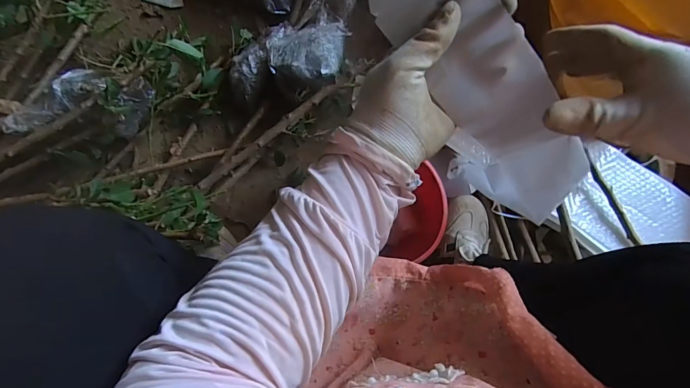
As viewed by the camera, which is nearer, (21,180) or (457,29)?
(457,29)

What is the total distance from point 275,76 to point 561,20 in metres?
0.436

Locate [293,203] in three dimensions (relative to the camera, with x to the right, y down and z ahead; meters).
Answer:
(-0.036, 0.007, 0.263)

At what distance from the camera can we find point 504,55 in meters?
0.287

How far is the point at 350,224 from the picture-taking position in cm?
26.2

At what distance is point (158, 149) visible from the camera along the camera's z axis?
637 millimetres

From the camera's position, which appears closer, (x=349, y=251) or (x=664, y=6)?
(x=349, y=251)

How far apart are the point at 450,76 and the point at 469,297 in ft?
0.785

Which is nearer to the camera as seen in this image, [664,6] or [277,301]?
[277,301]

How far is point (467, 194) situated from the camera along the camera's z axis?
2.097 feet

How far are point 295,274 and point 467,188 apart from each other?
1.505ft

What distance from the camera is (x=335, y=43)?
616 mm

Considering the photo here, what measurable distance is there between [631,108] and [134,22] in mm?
741

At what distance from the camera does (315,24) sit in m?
0.626

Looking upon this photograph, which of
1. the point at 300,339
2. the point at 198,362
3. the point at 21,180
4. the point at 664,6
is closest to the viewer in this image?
the point at 198,362

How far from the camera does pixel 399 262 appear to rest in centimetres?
45.3

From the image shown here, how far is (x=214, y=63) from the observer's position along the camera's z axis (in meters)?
0.650

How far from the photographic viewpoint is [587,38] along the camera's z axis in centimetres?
28.3

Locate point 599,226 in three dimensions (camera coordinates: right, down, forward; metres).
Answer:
(0.433, 0.056, 0.647)

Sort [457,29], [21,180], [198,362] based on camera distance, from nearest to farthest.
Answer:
[198,362]
[457,29]
[21,180]

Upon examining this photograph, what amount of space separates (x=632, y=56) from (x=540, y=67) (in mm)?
56

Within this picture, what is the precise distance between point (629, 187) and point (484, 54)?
55.8 cm

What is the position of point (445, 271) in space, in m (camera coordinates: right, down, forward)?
(0.115, 0.089, 0.437)
